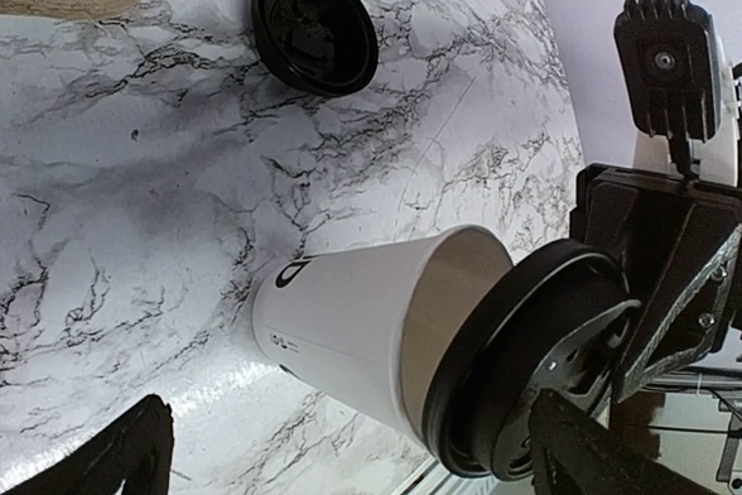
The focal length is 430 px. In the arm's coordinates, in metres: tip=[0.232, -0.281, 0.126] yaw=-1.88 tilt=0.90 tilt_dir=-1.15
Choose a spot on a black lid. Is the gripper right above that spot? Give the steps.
Black lid: pixel (314, 30)
Going straight down, the gripper lands at: (174, 340)
Error right in the picture: about 0.082 m
Error up in the picture: about 0.178 m
Picture right, in the arm's axes = (cos(yaw), sin(yaw)) = (cos(-1.88), sin(-1.88)) = (-0.304, -0.953)
Picture up, in the arm's axes = (-sin(yaw), cos(yaw)) = (0.953, -0.304)
Move = error right * picture right + error up * picture up = 0.082 * (-0.304, -0.953) + 0.178 * (0.953, -0.304) = (0.145, -0.132) m
Target = tip + move = (0.232, -0.281) + (0.145, -0.132) = (0.377, -0.413) m
Distance to move = sqrt(0.145^2 + (-0.132)^2) = 0.196 m
Lined up (within 0.02 m)? 0.196 >= 0.02, so no
